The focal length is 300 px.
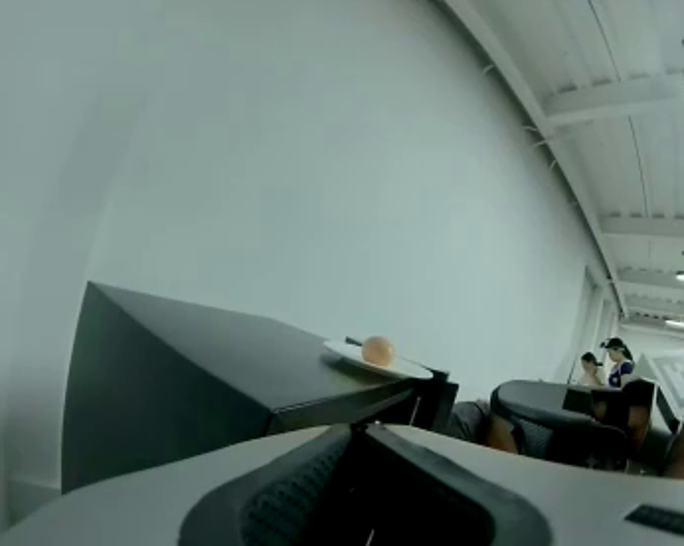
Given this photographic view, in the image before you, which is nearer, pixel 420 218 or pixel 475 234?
pixel 420 218

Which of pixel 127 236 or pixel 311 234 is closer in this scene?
pixel 127 236

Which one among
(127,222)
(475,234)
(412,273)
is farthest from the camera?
(475,234)

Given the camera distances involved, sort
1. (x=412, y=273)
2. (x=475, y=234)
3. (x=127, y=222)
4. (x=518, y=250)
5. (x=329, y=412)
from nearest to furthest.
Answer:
(x=329, y=412) < (x=127, y=222) < (x=412, y=273) < (x=475, y=234) < (x=518, y=250)

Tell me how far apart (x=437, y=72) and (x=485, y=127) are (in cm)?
46.8

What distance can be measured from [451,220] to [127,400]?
1.44m

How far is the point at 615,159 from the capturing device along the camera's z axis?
6.334ft

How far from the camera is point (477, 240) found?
60.93 inches

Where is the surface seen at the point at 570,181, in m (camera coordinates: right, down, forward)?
(2.043, -0.844, 2.217)

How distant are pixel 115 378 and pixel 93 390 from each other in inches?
2.51

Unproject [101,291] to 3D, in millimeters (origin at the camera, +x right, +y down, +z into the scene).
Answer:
(-274, 20, 291)

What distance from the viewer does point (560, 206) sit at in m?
2.29

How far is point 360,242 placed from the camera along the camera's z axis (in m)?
1.10

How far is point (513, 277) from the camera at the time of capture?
1.83 meters

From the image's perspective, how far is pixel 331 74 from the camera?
3.197 feet

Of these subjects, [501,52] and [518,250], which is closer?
[501,52]

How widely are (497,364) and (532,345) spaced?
622 millimetres

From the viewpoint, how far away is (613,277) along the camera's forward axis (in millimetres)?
3590

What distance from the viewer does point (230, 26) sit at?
0.76 meters

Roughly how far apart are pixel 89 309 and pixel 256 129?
2.395 ft

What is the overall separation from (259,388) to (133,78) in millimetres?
897

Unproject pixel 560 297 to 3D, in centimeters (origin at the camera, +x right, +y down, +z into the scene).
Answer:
(207.7, 22.9, 243.7)

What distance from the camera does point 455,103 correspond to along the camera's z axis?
1.38m
